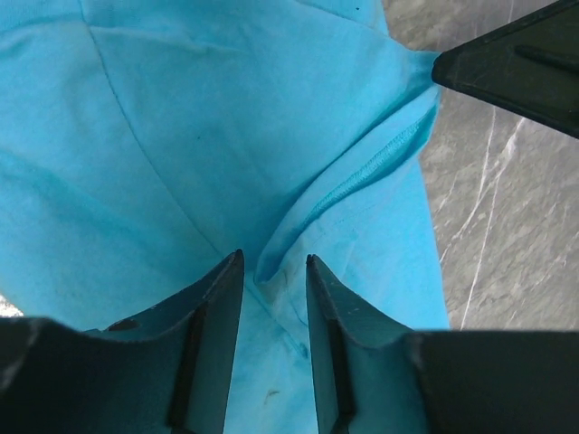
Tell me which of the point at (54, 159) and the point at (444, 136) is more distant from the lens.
The point at (444, 136).

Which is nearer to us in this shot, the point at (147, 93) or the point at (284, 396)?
The point at (147, 93).

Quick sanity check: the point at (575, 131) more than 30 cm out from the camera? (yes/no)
No.

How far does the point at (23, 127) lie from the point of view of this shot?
10.1 cm.

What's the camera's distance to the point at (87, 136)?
11.0 cm.

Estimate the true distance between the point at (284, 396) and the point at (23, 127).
18.0 cm.

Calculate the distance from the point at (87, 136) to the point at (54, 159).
1.2 cm.

